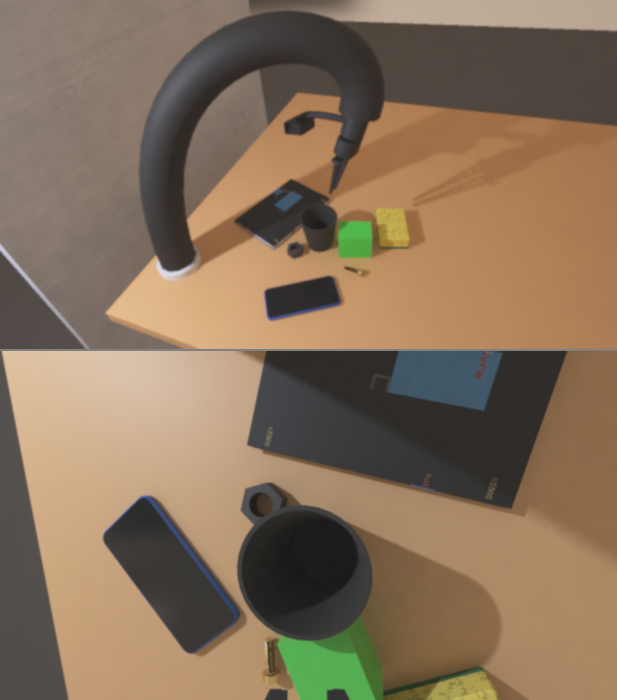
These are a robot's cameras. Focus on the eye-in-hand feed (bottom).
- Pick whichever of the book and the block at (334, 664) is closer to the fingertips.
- The block.
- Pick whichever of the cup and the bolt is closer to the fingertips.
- The cup.
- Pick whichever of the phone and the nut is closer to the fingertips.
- The nut.
